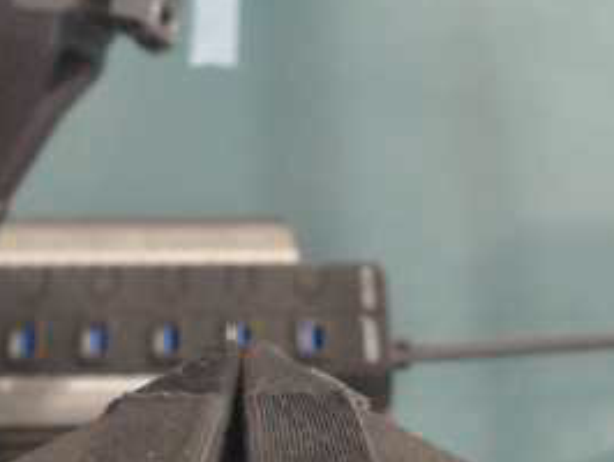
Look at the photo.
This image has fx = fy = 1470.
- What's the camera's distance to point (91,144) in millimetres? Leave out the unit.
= 549
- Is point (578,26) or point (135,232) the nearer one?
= point (135,232)
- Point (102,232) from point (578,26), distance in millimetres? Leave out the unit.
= 239
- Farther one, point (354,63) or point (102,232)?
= point (354,63)
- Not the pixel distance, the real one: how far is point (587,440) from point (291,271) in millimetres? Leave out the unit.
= 106
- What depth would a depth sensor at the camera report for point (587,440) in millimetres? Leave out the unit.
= 456
